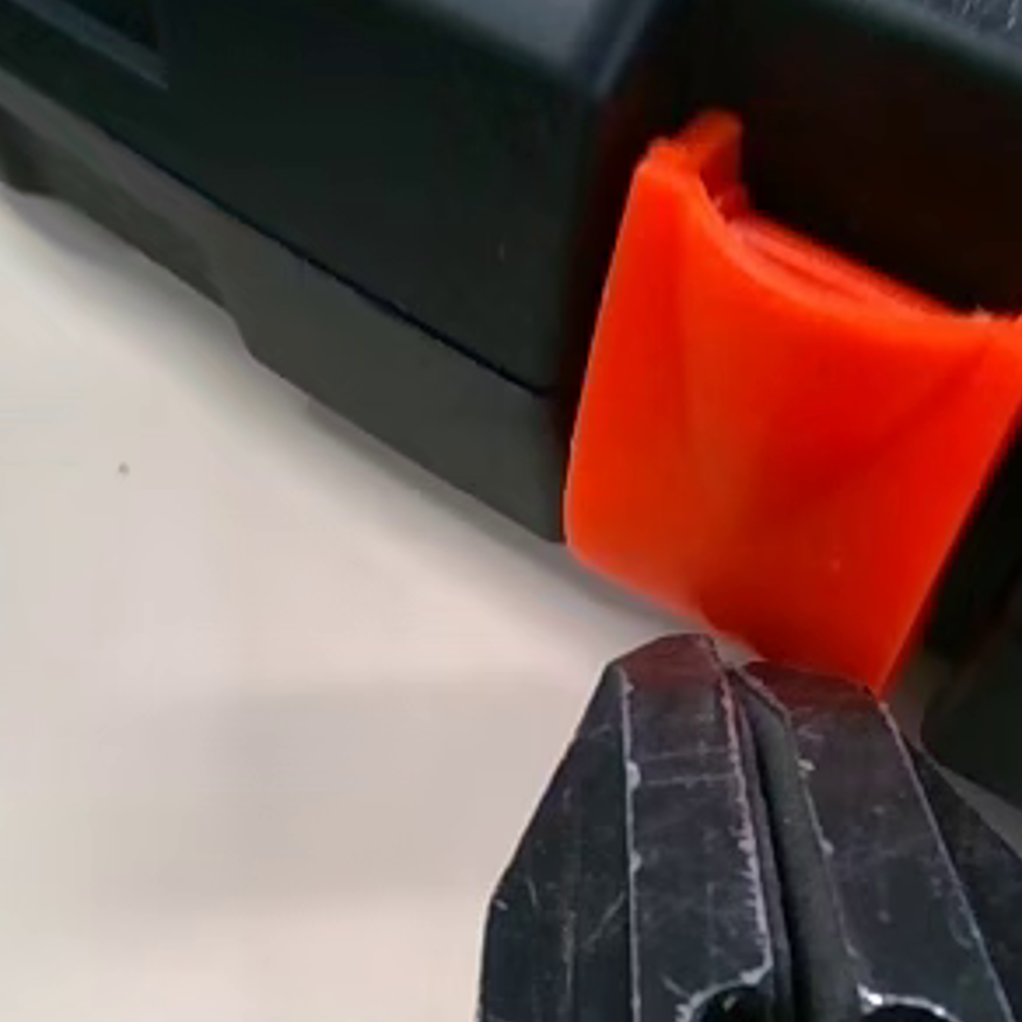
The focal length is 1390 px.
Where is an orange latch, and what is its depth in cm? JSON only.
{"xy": [817, 449], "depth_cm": 8.2}
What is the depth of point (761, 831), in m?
0.07
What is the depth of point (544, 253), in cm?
9.6
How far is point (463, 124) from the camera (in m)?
0.09
